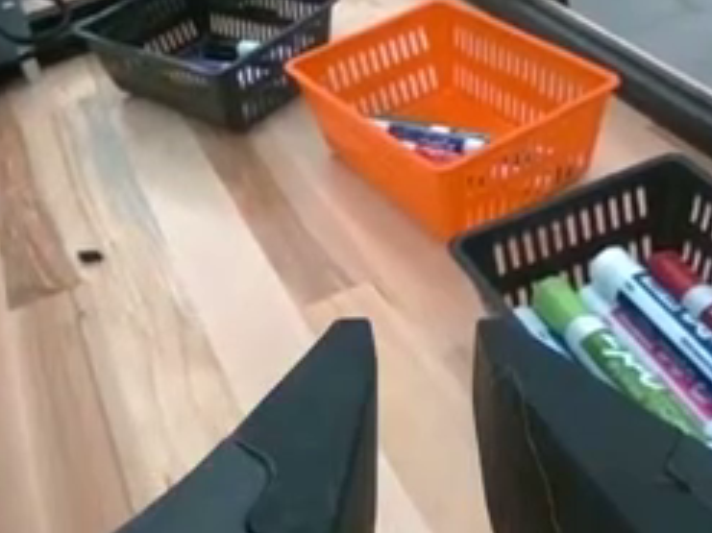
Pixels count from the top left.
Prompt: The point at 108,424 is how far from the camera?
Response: 40.5 centimeters

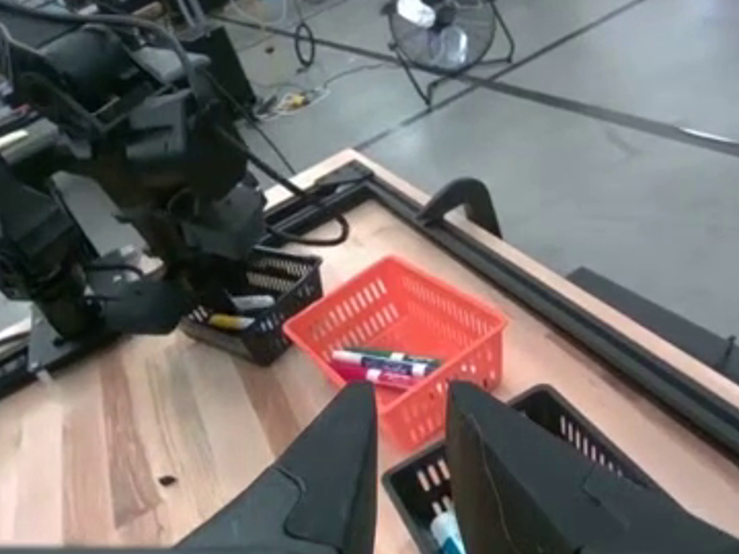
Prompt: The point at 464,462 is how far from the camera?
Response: 9.3 centimeters

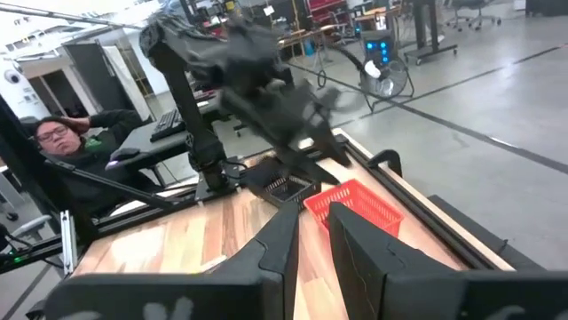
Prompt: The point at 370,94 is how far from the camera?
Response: 358.3 centimeters

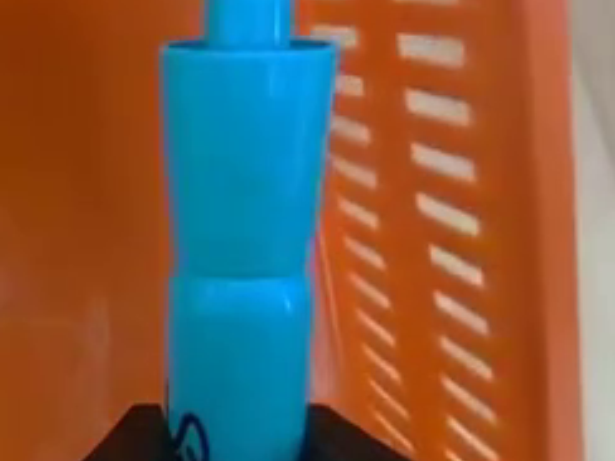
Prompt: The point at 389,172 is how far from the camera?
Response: 12.4 centimeters

